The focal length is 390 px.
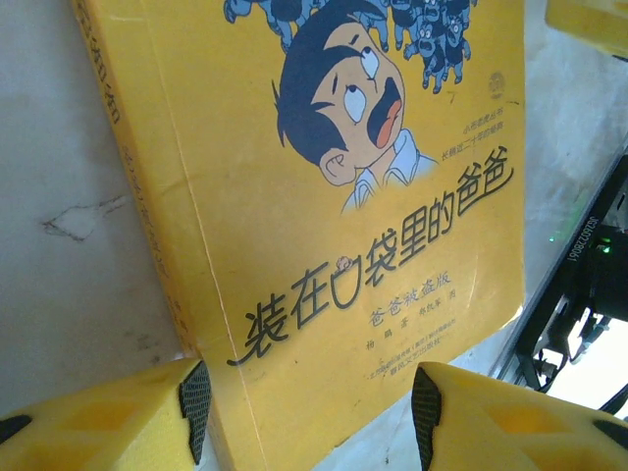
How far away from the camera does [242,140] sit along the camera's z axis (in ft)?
0.284

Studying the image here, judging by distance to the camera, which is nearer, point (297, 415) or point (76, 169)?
point (76, 169)

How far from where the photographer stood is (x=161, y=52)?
73 millimetres

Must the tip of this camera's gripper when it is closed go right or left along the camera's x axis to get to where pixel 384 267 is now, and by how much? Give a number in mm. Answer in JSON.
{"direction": "right", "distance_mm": 24}

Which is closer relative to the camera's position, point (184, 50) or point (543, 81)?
point (184, 50)

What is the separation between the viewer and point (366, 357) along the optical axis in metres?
0.127

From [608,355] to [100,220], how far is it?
50.2 centimetres

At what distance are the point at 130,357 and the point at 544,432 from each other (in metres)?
0.089

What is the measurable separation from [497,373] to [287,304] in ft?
0.639

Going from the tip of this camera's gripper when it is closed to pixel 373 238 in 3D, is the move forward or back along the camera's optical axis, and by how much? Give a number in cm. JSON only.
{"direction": "forward", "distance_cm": 2.3}

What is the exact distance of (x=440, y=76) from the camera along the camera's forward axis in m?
0.119

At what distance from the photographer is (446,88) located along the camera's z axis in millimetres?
122

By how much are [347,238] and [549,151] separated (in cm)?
17.4

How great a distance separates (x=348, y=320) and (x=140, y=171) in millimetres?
74

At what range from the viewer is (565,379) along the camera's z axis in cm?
32.3

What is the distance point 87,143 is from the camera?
8.0 centimetres

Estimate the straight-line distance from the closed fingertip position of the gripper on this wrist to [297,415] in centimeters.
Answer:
2.7

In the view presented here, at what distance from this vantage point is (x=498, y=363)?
236 millimetres

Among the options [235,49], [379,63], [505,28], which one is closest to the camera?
[235,49]

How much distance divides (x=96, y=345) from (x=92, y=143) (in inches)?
1.81

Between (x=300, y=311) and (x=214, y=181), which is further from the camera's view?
(x=300, y=311)

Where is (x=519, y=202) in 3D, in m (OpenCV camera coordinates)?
(0.090, -0.015, 0.162)

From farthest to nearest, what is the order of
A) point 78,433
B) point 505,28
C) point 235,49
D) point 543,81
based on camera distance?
point 543,81, point 505,28, point 235,49, point 78,433

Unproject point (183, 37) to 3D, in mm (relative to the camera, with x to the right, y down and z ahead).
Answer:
(-24, -39, 75)

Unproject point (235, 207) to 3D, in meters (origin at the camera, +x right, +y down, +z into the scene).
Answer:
(-0.017, -0.007, 0.089)

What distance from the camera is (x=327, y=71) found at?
9.6 centimetres

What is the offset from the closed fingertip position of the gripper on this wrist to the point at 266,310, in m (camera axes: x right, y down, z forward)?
(-0.011, -0.016, 0.006)
